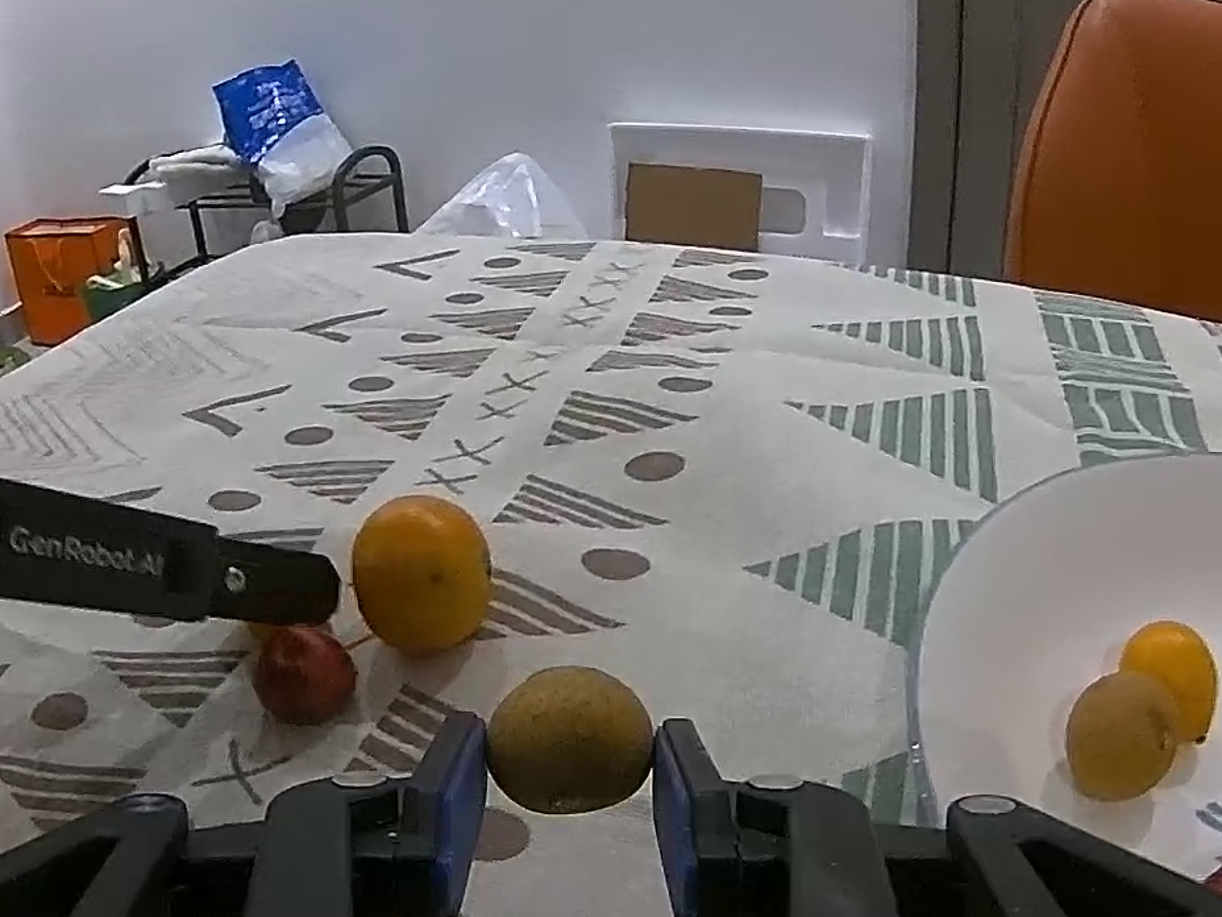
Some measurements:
width of the small orange fruit at (419, 556) in scene (inches): 1.4
depth order the greenish-yellow round fruit at (573, 729) vs the small orange fruit at (419, 556) - farther: small orange fruit
camera range to the cloth at (719, 468) (inches): 12.0
